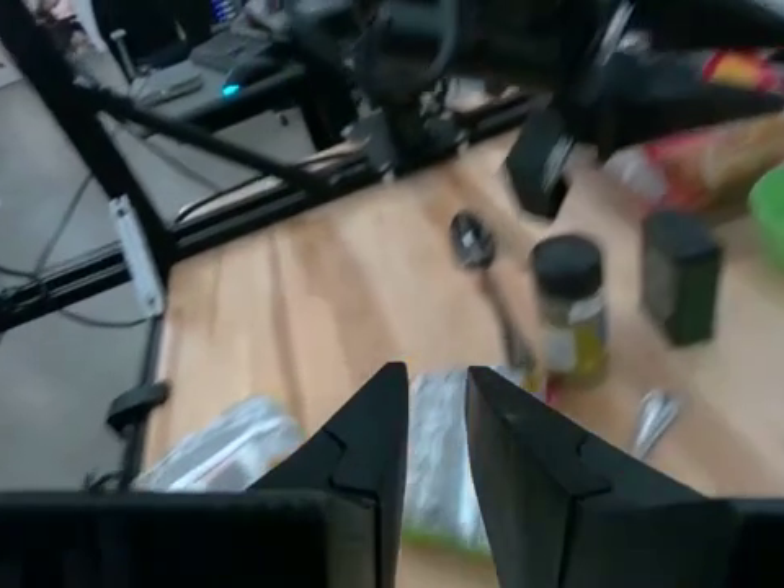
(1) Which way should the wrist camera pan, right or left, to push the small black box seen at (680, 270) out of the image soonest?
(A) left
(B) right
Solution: A
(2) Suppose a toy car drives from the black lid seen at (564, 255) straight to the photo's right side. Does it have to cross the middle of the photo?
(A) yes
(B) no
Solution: B
